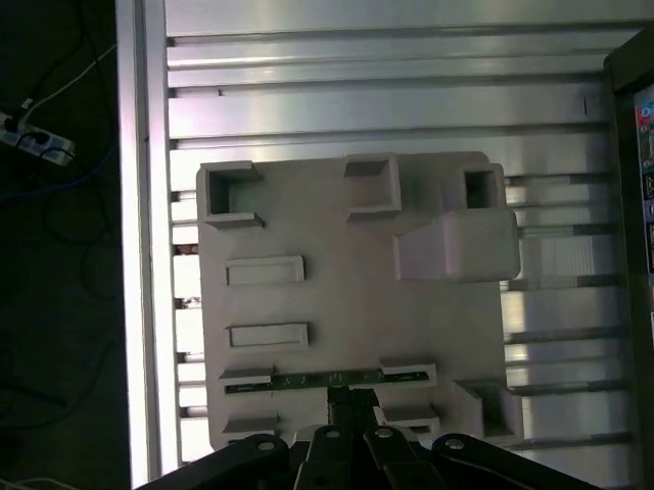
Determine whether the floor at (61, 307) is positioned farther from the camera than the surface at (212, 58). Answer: yes
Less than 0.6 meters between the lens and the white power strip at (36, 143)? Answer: no
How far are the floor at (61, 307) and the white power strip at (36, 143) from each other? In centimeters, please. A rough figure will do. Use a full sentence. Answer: The Euclidean distance from the floor at (61, 307) to the white power strip at (36, 143) measures 45 centimeters.
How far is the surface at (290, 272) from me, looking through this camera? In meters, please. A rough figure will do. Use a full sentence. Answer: The distance from the camera to the surface at (290, 272) is 0.28 meters.
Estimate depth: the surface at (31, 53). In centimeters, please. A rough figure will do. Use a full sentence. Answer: Seen from the camera, the surface at (31, 53) lies at a depth of 112 centimeters.
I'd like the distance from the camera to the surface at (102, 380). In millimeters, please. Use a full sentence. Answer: Measured from the camera, the surface at (102, 380) is 1094 millimeters away.
